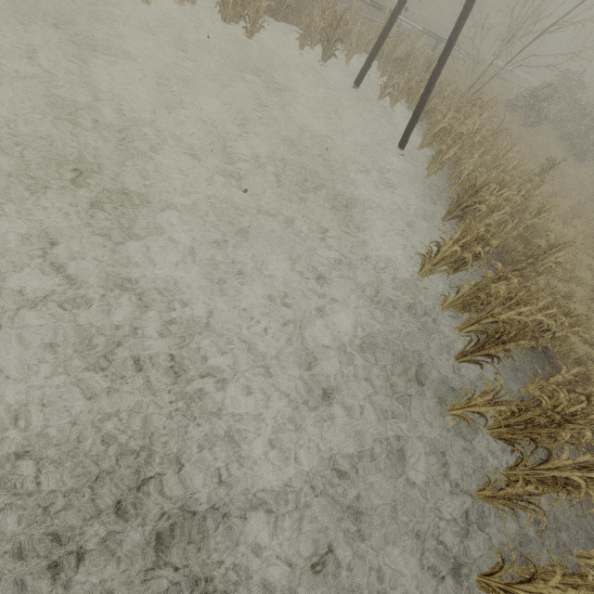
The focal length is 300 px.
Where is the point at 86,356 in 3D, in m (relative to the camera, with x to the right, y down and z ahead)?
(-2.86, 0.82, 4.05)

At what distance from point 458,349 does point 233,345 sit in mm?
5072

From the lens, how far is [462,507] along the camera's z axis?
4.91 meters

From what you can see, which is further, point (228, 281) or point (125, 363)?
point (228, 281)

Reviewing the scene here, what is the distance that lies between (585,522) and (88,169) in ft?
38.0

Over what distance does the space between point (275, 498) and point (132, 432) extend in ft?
6.80

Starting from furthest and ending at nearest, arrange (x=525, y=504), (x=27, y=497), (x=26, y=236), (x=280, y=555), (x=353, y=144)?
(x=353, y=144) > (x=525, y=504) > (x=26, y=236) > (x=280, y=555) > (x=27, y=497)

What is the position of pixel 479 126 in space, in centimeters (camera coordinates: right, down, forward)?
(633, -591, 1030)

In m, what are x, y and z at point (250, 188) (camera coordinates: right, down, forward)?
(-1.10, -2.54, 6.97)

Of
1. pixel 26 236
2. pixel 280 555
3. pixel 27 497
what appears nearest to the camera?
pixel 27 497

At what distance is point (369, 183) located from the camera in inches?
355

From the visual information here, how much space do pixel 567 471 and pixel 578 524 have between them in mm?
2207

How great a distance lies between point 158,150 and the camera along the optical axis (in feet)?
21.4

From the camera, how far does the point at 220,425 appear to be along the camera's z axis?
4.21 metres

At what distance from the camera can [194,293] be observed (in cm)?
509

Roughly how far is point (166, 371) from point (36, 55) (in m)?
7.92

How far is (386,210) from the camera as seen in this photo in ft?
28.2

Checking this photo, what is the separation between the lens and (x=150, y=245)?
5270 mm

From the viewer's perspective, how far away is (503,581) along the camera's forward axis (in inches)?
159

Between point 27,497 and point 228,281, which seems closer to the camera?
point 27,497

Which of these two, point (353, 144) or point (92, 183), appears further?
point (353, 144)

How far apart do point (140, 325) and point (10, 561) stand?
2.73m

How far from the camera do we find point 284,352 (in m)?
5.14
